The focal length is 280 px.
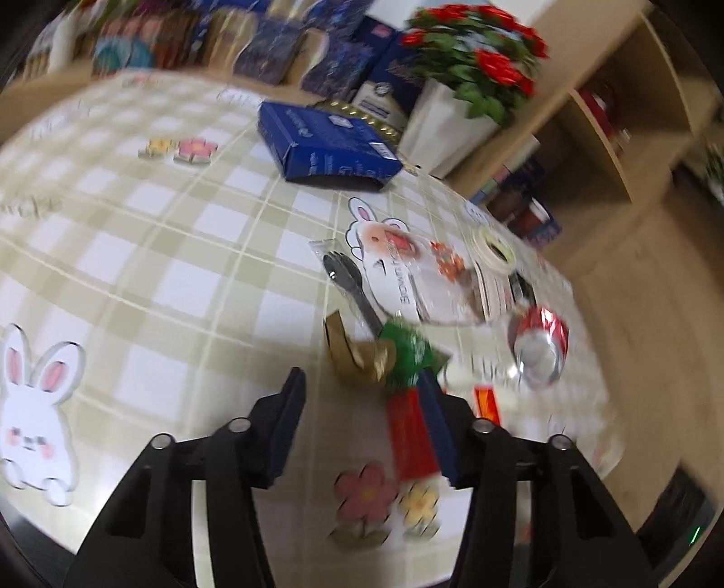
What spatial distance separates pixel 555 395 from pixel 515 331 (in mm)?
118

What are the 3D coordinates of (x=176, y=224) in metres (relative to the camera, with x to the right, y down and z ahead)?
(-0.131, -0.055, 0.161)

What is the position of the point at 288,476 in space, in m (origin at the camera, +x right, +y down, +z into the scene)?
(-0.037, 0.091, 0.120)

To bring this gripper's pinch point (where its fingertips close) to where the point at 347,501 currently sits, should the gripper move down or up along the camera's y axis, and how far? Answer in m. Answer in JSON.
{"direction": "down", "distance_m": 0.077}

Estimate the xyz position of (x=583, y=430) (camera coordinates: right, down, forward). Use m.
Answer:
(0.366, 0.213, 0.307)

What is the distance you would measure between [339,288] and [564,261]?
0.800 m

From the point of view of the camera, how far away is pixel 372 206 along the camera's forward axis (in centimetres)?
29.6

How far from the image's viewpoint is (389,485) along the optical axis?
14.2 cm

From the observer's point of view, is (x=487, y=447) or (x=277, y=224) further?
(x=277, y=224)

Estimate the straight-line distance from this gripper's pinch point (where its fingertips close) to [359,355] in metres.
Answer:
0.010

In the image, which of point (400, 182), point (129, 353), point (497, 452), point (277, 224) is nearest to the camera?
point (497, 452)

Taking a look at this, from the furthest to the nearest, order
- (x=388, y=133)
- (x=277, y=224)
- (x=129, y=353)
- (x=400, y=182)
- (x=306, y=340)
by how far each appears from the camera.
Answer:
1. (x=388, y=133)
2. (x=400, y=182)
3. (x=277, y=224)
4. (x=306, y=340)
5. (x=129, y=353)

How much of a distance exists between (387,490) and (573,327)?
60.6 centimetres

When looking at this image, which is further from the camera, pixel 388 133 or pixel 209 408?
pixel 388 133

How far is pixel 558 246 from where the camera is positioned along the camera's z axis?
0.704 meters

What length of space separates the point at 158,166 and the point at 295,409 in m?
0.233

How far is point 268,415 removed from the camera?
86 mm

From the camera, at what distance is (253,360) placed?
0.146 metres

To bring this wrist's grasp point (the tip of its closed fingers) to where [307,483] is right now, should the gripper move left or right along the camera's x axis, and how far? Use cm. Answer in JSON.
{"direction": "left", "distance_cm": 2.8}

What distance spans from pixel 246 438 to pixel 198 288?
0.360ft

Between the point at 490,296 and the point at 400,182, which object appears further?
the point at 400,182

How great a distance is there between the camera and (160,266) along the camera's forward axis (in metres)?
0.141

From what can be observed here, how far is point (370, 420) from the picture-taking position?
0.529 feet

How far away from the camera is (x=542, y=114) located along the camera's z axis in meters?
0.359

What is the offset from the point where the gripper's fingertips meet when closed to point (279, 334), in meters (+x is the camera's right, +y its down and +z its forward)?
(-0.049, -0.015, 0.033)

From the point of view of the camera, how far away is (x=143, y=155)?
172 millimetres

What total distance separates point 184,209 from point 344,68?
22.81 inches
